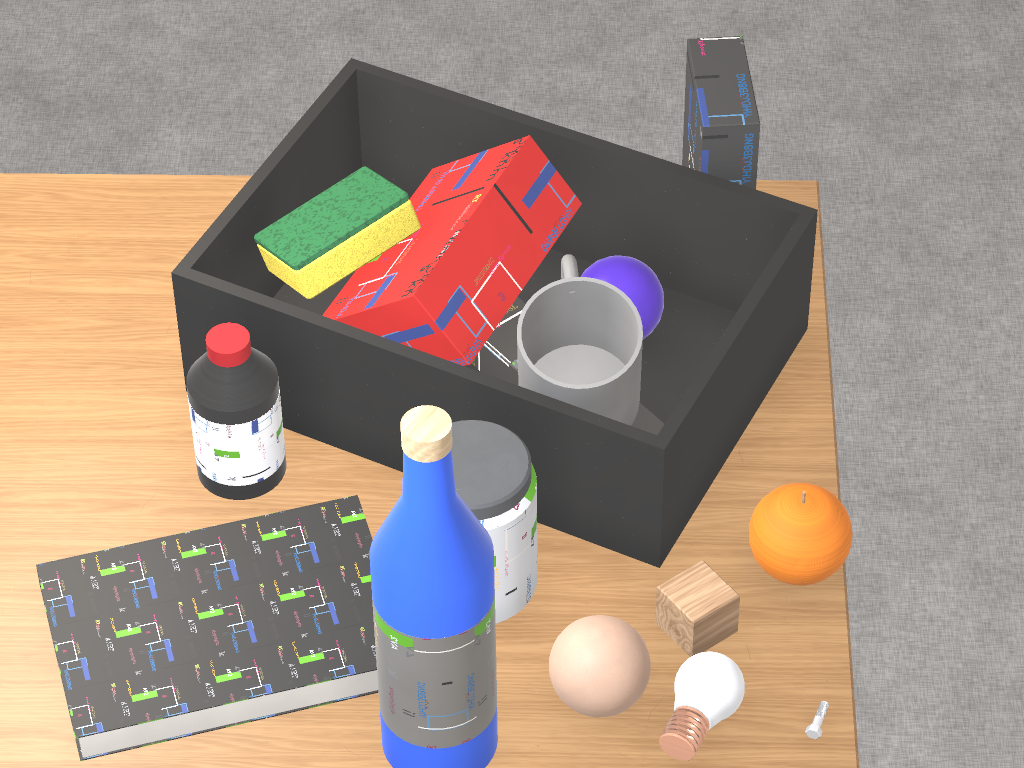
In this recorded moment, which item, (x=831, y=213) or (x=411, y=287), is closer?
(x=411, y=287)

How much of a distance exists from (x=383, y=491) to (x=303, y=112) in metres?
1.381

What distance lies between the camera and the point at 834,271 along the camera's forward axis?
324.6 centimetres

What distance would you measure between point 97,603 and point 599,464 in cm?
35.0

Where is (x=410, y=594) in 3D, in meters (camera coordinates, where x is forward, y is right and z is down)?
(1.807, -0.061, 0.127)

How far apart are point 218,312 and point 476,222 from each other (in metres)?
0.192

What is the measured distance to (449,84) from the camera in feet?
11.378

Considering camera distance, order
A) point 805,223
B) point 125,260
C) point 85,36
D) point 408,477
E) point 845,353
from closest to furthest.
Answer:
point 408,477, point 805,223, point 125,260, point 845,353, point 85,36

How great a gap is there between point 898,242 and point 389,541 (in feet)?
5.154

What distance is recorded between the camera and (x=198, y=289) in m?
2.100

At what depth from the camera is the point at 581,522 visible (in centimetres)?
207.3

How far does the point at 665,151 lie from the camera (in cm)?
338.4

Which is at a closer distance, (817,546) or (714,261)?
(817,546)

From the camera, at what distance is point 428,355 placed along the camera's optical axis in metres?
2.043

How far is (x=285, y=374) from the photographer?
2119mm

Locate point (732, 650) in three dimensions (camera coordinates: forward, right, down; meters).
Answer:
(2.016, 0.148, 0.179)

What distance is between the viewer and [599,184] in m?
2.214
